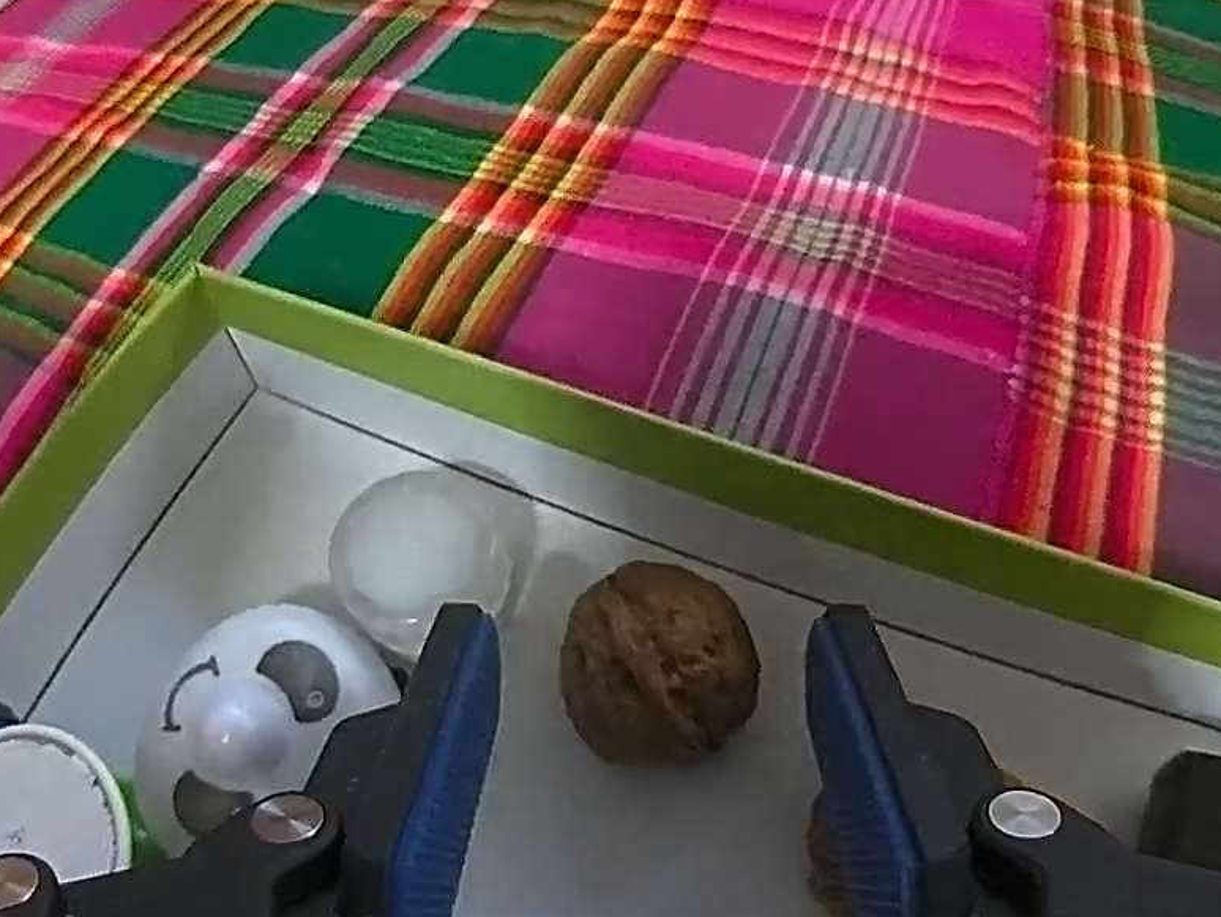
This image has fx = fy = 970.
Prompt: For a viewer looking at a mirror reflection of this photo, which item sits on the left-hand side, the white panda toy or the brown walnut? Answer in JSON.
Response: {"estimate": "the brown walnut"}

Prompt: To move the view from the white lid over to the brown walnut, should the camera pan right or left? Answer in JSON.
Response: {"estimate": "right"}

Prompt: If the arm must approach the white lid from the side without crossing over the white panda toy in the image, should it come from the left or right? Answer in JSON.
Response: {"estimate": "left"}

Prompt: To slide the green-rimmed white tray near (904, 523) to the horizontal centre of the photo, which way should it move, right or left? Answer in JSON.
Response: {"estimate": "left"}

